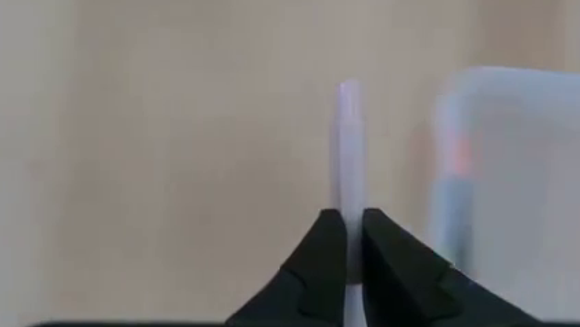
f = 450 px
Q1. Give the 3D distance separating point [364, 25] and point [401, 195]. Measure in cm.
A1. Somewhere around 8.8 cm.

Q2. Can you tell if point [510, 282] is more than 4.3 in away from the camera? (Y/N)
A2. Y

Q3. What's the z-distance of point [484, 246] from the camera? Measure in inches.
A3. Estimated at 8.9 in.

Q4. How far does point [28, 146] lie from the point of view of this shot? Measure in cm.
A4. Looks like 19.9 cm.

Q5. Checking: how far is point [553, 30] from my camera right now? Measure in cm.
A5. Maybe 23.9 cm.

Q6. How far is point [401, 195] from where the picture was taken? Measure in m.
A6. About 0.222 m from the camera.

